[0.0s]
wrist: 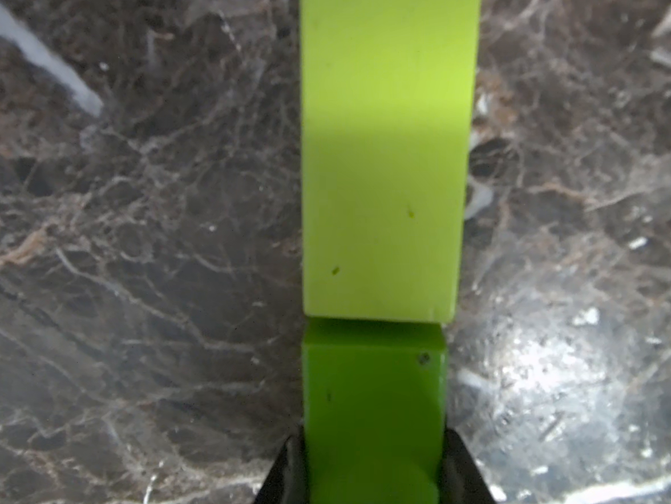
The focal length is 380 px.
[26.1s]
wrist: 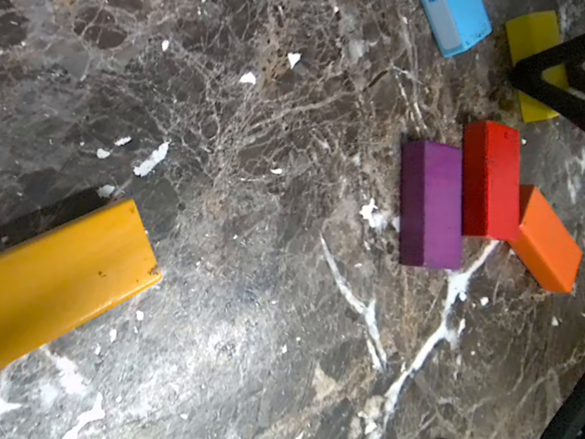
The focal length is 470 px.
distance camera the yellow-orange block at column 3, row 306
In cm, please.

12.8

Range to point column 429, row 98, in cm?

28.4

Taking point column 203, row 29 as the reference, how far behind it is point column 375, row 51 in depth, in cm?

6.6

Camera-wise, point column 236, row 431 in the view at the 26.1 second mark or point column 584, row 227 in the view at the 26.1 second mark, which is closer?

point column 236, row 431 in the view at the 26.1 second mark

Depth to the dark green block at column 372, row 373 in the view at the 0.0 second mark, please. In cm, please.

7.7

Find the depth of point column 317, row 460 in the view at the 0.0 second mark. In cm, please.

8.5

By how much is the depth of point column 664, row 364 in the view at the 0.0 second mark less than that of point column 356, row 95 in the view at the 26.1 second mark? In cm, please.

16.4

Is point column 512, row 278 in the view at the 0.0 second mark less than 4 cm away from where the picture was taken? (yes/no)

no

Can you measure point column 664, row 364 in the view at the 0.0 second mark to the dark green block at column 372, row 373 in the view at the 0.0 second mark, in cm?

6.9

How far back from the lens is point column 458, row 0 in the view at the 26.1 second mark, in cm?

27.8

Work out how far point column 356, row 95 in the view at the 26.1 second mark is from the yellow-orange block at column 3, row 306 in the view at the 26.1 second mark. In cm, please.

18.6

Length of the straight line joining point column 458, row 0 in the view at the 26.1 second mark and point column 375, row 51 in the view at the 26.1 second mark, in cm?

5.7

